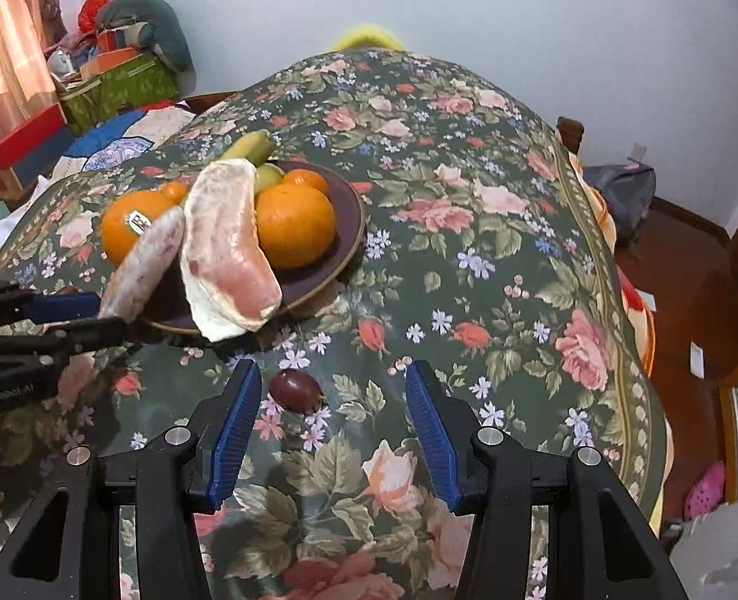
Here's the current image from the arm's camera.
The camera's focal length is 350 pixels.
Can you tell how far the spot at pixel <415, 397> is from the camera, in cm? 10.7 centimetres
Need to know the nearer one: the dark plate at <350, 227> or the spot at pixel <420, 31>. the dark plate at <350, 227>
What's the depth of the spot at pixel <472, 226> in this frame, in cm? 26.3 centimetres
